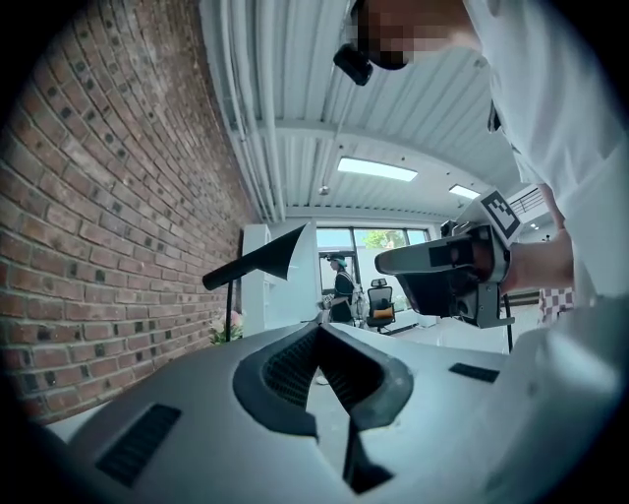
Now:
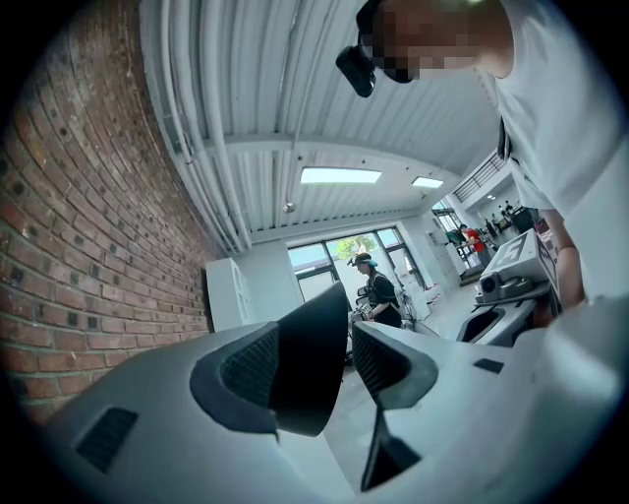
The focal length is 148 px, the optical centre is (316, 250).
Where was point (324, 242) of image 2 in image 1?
[352, 229]
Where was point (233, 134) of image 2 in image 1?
[283, 118]
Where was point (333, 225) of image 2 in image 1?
[364, 215]
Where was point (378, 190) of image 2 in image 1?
[414, 190]
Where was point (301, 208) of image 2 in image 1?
[335, 192]
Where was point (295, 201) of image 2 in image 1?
[331, 185]
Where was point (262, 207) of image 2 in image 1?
[300, 186]
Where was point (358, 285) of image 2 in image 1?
[374, 276]
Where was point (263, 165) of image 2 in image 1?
[307, 149]
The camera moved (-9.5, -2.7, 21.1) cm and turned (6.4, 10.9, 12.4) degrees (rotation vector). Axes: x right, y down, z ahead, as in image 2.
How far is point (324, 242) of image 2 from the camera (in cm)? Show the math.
Match in image 1: (352, 229)
Lens distortion: small
With the camera's turn undone = (352, 229) rotated by (-6.4, -10.9, -12.4) degrees = (320, 242)
Shift in x = 320 - 324 = -4 px, too small to triangulate
Depth by eye ≈ 351.3 cm
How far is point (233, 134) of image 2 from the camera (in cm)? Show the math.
Match in image 1: (283, 118)
Lens distortion: too large to triangulate
Depth by eye ≈ 113.2 cm
